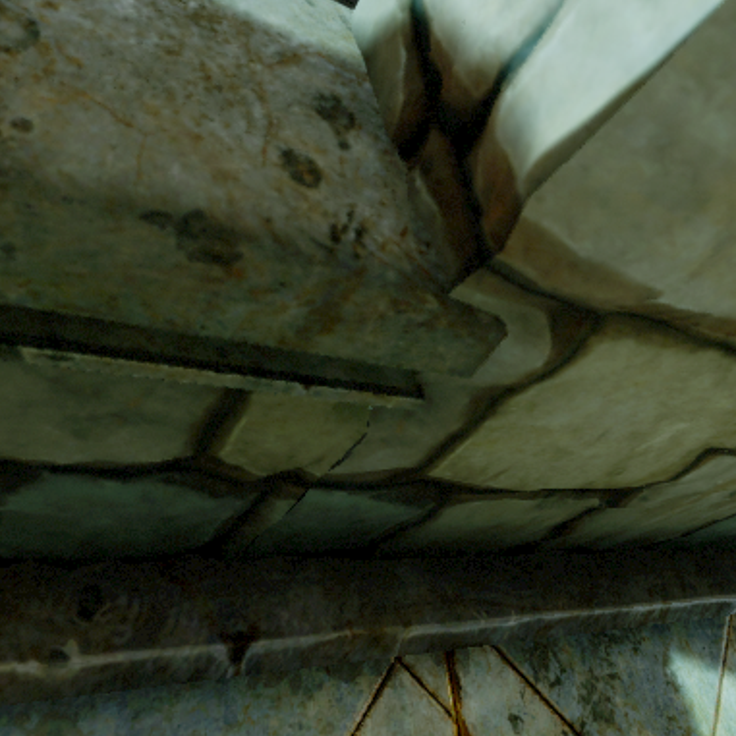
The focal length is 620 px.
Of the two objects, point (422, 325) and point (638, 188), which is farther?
point (422, 325)

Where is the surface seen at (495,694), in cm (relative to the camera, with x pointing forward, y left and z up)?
(124, -26, -65)

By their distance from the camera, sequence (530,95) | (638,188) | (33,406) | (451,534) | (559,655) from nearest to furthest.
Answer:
1. (638,188)
2. (530,95)
3. (33,406)
4. (451,534)
5. (559,655)

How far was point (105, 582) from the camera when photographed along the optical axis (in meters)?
1.02

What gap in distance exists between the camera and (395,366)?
1.85ft

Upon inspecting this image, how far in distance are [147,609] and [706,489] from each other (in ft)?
3.24

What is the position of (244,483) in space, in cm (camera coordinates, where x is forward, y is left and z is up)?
(78, 14, -14)

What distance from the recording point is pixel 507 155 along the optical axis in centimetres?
48

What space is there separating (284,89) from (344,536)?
690 millimetres

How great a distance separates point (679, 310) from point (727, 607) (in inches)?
58.6

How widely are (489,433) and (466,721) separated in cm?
74

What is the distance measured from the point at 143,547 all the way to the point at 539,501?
0.62 m

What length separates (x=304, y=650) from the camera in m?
1.10

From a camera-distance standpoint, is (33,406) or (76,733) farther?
(76,733)

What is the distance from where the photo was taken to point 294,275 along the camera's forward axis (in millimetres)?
479

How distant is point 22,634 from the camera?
3.10ft

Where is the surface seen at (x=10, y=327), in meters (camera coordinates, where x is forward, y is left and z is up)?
(0.50, 0.26, 0.03)

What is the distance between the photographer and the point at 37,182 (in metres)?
0.41

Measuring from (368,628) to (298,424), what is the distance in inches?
25.3

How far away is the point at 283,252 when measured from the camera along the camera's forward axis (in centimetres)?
47

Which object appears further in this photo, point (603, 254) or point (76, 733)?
point (76, 733)

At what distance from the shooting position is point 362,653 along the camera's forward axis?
1157 millimetres

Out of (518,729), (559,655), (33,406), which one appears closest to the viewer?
(33,406)
